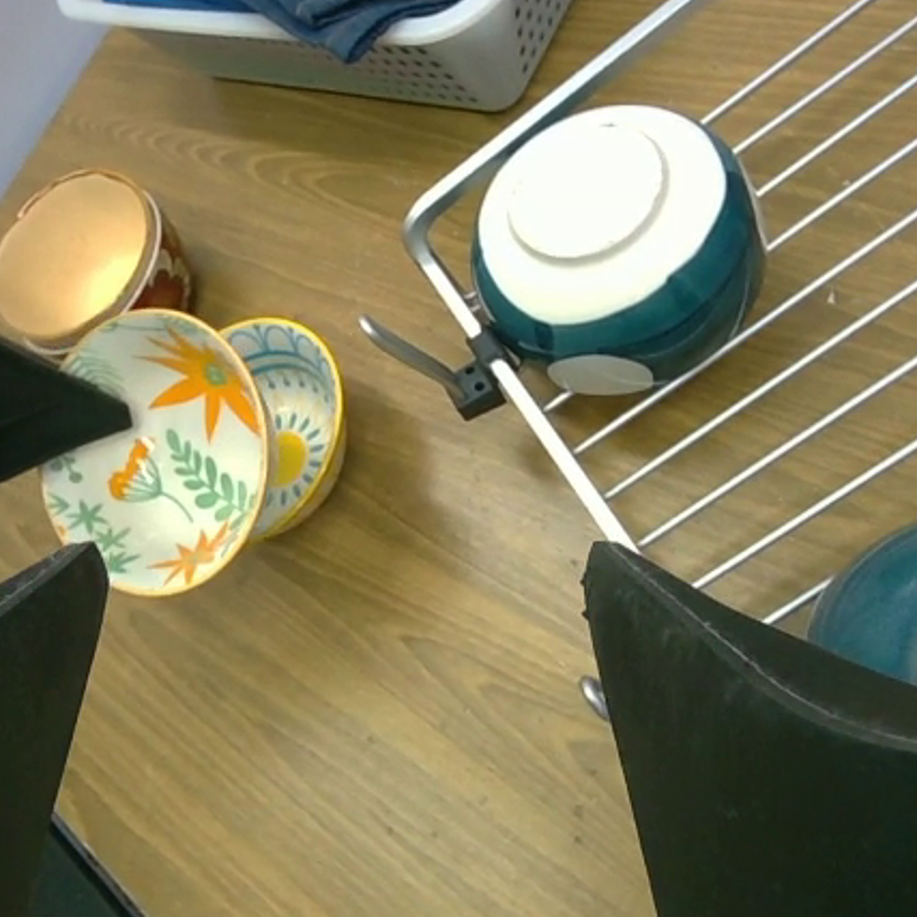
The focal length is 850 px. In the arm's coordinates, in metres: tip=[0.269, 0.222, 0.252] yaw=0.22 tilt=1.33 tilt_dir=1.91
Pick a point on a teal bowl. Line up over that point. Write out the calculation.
Teal bowl: at (619, 243)
Going straight down, the gripper lands at: (627, 717)
Offset right in the picture ≈ 0.040 m
Offset up in the picture ≈ 0.144 m
Picture right, in the arm's axes = (cos(yaw), sin(yaw)) = (cos(0.22), sin(0.22)) = (0.976, 0.218)
Picture up, in the arm's axes = (-sin(yaw), cos(yaw)) = (-0.218, 0.976)
Move = offset right × picture right + offset up × picture up = 0.040 × (0.976, 0.218) + 0.144 × (-0.218, 0.976) = (0.008, 0.149) m
New position = tip + move = (0.269, 0.222) + (0.008, 0.149) = (0.277, 0.371) m
Length of the move = √(0.008² + 0.149²) = 0.149 m
Lined up to begin with (within 0.02 m)? 0.149 ≥ 0.02, so no
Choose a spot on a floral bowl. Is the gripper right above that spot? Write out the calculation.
Floral bowl: at (166, 492)
Going straight down, the gripper lands at: (627, 717)
Offset right in the picture ≈ -0.184 m
Offset up in the picture ≈ 0.106 m
Picture right, in the arm's axes = (cos(yaw), sin(yaw)) = (cos(0.22), sin(0.22)) = (0.976, 0.218)
Picture up, in the arm's axes = (-sin(yaw), cos(yaw)) = (-0.218, 0.976)
Move = offset right × picture right + offset up × picture up = -0.184 × (0.976, 0.218) + 0.106 × (-0.218, 0.976) = (-0.203, 0.063) m
New position = tip + move = (0.269, 0.222) + (-0.203, 0.063) = (0.066, 0.285) m
Length of the move = √((-0.203)² + 0.063²) = 0.213 m
Lined up (within 0.02 m)? 0.213 ≥ 0.02, so no
